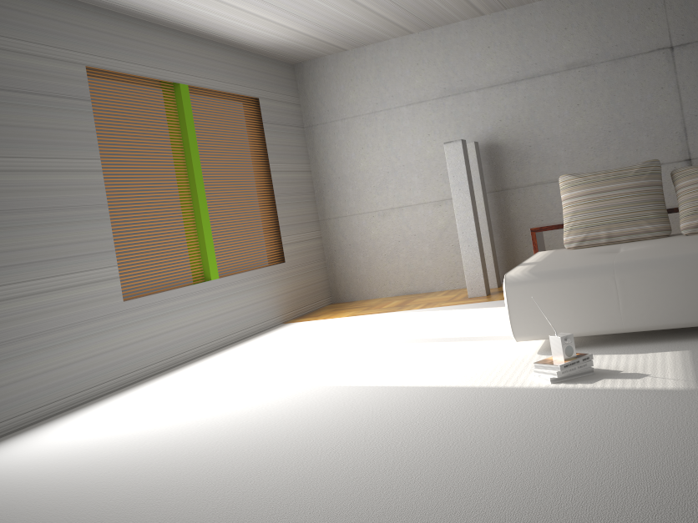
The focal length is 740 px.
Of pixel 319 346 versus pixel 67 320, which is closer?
pixel 67 320

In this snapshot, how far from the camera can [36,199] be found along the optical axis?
5312 mm

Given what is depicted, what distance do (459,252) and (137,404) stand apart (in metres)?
4.76

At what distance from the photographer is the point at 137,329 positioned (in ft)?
20.1

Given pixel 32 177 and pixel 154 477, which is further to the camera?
pixel 32 177

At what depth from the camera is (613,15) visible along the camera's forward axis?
790cm

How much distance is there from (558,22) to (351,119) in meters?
2.72

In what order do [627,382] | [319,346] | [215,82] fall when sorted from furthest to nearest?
[215,82]
[319,346]
[627,382]

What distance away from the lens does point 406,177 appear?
903 cm

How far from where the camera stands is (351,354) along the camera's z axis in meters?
5.72

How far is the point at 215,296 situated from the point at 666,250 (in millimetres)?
4230

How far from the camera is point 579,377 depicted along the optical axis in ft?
12.9

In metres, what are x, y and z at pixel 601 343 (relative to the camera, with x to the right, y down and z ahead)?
(1.60, 0.52, 4.68)

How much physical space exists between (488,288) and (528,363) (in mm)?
3551

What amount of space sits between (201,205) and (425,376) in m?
3.46

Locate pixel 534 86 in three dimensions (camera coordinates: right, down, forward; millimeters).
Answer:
(2126, -2005, 8306)

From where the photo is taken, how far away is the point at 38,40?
5.50 meters

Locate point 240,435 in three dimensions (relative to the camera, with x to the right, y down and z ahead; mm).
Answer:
(-568, 907, 3923)

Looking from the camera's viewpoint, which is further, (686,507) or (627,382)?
(627,382)

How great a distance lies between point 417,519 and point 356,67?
7389 millimetres

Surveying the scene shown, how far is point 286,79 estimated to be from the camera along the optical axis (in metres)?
9.20

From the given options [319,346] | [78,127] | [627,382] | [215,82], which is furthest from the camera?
[215,82]

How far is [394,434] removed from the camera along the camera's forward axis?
3.50 meters
